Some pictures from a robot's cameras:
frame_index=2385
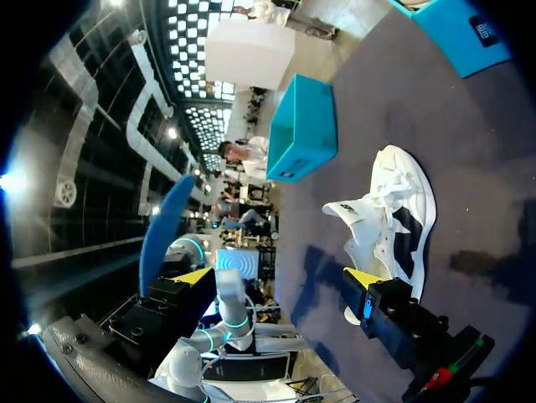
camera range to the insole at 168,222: 0.164 meters.
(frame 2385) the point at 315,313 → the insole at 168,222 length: 0.530 meters.
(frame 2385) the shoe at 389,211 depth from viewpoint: 0.196 meters.
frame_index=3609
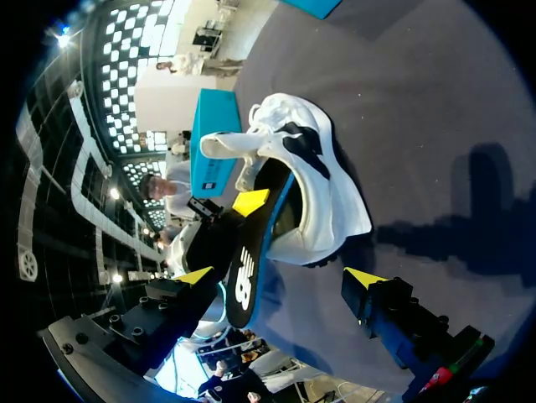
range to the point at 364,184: 0.194 meters.
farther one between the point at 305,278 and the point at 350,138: The point at 305,278.
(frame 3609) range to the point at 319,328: 0.273 meters.
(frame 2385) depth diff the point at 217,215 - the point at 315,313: 3.003 meters.
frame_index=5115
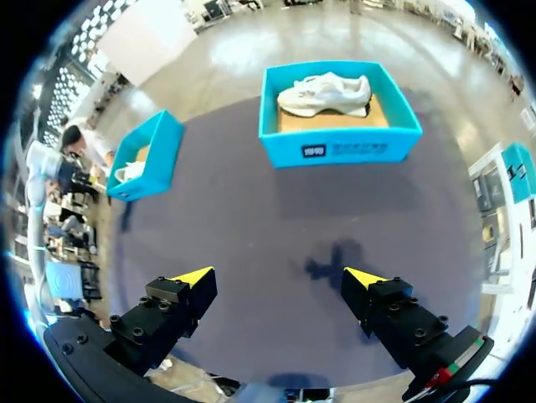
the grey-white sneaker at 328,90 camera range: 0.391 meters.
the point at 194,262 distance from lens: 0.459 meters.
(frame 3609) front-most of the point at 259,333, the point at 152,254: The point at 259,333.
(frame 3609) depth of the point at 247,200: 0.187 meters.
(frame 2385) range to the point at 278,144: 0.828 meters.
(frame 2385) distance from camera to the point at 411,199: 0.197 meters.
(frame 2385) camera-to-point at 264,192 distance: 4.325 meters.
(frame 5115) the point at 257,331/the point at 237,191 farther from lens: The point at 237,191.
